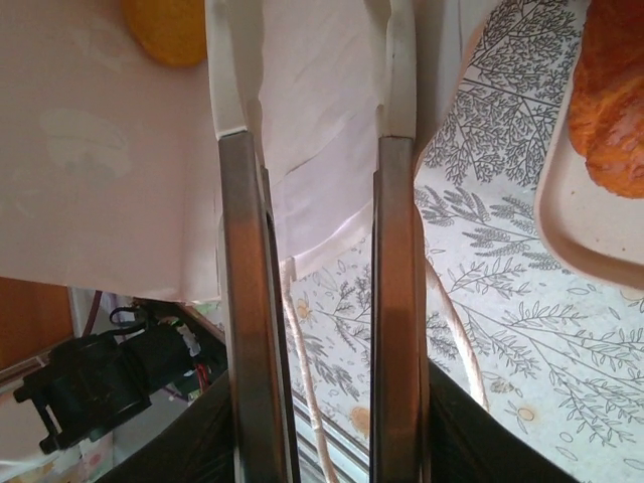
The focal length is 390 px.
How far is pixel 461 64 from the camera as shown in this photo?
84mm

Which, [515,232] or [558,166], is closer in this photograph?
[558,166]

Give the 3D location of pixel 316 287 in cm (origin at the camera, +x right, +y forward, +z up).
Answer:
(-0.6, 30.9, -3.3)

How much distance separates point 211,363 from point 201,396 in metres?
0.372

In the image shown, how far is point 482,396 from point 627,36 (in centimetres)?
20.1

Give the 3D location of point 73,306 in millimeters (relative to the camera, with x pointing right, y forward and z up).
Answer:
(-426, 663, -104)

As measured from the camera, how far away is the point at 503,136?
0.197m

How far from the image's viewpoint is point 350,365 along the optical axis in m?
0.311

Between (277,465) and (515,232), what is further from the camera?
(515,232)

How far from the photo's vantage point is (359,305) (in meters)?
0.288

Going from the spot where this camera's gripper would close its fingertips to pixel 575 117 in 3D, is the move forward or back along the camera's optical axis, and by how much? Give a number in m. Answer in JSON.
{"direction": "forward", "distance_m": 0.061}

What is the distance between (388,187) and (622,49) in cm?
11.4

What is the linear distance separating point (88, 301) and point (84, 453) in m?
0.294

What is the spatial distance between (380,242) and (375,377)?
0.026 meters

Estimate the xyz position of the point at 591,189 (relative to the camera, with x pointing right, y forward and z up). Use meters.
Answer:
(0.123, 0.178, 0.026)

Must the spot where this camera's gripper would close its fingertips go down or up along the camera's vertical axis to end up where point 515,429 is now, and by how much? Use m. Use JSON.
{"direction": "down", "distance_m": 0.082}

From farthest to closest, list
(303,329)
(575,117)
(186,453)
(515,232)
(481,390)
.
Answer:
1. (303,329)
2. (481,390)
3. (515,232)
4. (575,117)
5. (186,453)

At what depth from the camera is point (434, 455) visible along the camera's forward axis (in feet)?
0.253

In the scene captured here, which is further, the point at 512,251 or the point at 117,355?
the point at 117,355

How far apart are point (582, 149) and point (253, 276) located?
154 millimetres

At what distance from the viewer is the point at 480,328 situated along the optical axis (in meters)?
0.235

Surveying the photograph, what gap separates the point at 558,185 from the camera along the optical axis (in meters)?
0.185

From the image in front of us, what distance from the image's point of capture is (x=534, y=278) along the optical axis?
0.208 metres

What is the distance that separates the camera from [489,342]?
0.769 ft

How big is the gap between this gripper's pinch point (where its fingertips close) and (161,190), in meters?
0.144

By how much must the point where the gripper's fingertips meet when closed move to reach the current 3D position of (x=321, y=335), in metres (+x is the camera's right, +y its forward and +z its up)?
(-0.004, 0.225, -0.042)

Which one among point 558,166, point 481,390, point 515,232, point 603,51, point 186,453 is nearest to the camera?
point 186,453
